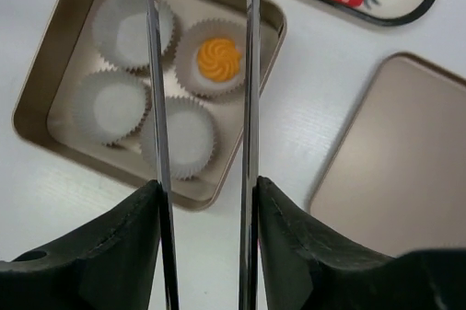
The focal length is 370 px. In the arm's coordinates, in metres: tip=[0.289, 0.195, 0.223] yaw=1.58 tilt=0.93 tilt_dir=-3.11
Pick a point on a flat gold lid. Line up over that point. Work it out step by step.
Flat gold lid: at (423, 155)
Spot straight below the gripper: (223, 173)
Offset right in the image ≈ 0.184 m
Offset up in the image ≈ 0.012 m
Image right, in the arm's axes = (cos(yaw), sin(yaw)) = (cos(1.58), sin(1.58)) = (-0.009, 1.000)
Image up, in the arm's axes = (-sin(yaw), cos(yaw)) = (-1.000, -0.009)
Move = offset right · image right + offset up · image up = 0.184 · (-0.009, 1.000) + 0.012 · (-1.000, -0.009) = (-0.014, 0.184) m
Target = tip + move = (0.289, 0.195) + (-0.014, 0.184) = (0.275, 0.379) m
Distance to move = √((-0.014)² + 0.184²) = 0.185 m
Lined up to begin with (within 0.02 m)? 0.185 ≥ 0.02, so no
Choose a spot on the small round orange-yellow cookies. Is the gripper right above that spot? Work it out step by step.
Small round orange-yellow cookies: at (218, 58)
Spot straight below the gripper: (223, 173)
Offset right in the image ≈ -0.004 m
Offset up in the image ≈ 0.103 m
Image right, in the arm's axes = (cos(yaw), sin(yaw)) = (cos(1.58), sin(1.58)) = (-0.009, 1.000)
Image up, in the arm's axes = (-sin(yaw), cos(yaw)) = (-1.000, -0.009)
Move = offset right · image right + offset up · image up = -0.004 · (-0.009, 1.000) + 0.103 · (-1.000, -0.009) = (-0.103, -0.005) m
Target = tip + move = (0.289, 0.195) + (-0.103, -0.005) = (0.186, 0.190) m
Distance to move = √((-0.103)² + (-0.005)²) = 0.103 m
Lined up (within 0.02 m)? 0.103 ≥ 0.02, so no
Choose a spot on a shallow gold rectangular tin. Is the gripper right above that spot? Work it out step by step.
Shallow gold rectangular tin: at (43, 92)
Spot straight below the gripper: (223, 173)
Offset right in the image ≈ -0.163 m
Offset up in the image ≈ 0.075 m
Image right, in the arm's axes = (cos(yaw), sin(yaw)) = (cos(1.58), sin(1.58)) = (-0.009, 1.000)
Image up, in the arm's axes = (-sin(yaw), cos(yaw)) = (-1.000, -0.009)
Move = offset right · image right + offset up · image up = -0.163 · (-0.009, 1.000) + 0.075 · (-1.000, -0.009) = (-0.074, -0.164) m
Target = tip + move = (0.289, 0.195) + (-0.074, -0.164) = (0.215, 0.031) m
Distance to move = √((-0.074)² + (-0.164)²) = 0.180 m
Lined up (within 0.02 m)? 0.180 ≥ 0.02, so no
